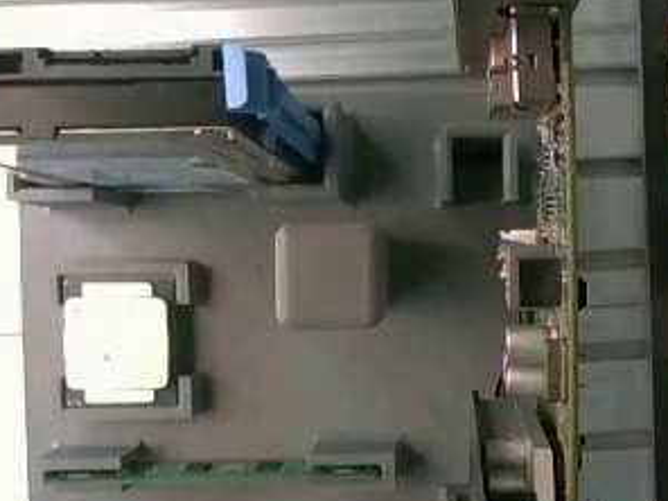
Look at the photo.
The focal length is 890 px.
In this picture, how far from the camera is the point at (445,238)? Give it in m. 0.384 metres.
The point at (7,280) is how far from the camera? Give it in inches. 16.3 inches.
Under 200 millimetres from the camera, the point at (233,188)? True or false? False.
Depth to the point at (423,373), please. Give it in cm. 38.4 centimetres.
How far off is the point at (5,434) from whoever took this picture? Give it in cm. 41.4 centimetres.
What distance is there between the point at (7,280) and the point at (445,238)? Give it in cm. 19.2 centimetres.
